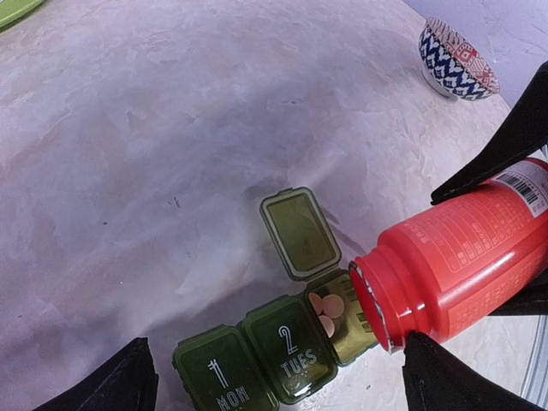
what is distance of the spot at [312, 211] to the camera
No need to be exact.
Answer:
143 millimeters
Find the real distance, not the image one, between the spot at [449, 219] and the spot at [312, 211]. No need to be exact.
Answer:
65 millimeters
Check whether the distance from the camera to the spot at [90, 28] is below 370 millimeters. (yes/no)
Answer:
yes
